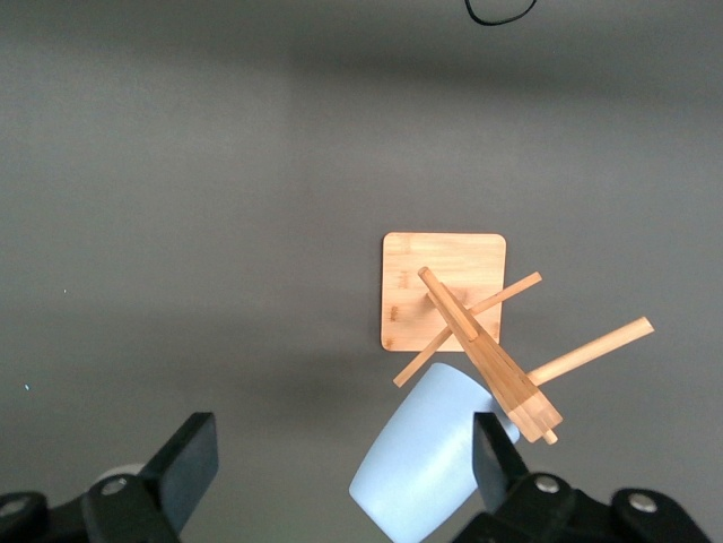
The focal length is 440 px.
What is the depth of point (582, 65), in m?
0.550
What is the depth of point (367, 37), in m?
0.540
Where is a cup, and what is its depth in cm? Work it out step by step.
Position in the image: (424, 464)
Edges: (373, 520), (485, 390)
Span in pixels = sqrt((485 - 373)^2 + (520 - 390)^2) = 172 px
Actual span ≈ 10.8 cm
Distance = focal length * actual span / span in pixels = 440 * 10.8 / 172 = 27.6 cm
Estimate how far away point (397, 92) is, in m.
0.551
